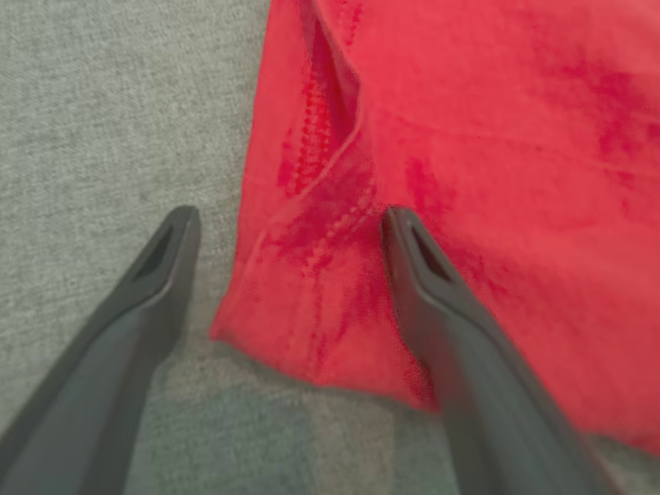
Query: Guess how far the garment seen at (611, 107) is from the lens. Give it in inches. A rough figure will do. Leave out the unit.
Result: 5
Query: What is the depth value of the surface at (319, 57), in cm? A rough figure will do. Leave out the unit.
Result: 11
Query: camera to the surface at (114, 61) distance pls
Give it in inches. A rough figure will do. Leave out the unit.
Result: 4
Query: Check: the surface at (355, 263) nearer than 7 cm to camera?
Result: no
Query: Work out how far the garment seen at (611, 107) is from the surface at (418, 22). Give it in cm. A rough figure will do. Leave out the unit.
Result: 5
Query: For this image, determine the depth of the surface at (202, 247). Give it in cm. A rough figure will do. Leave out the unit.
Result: 10
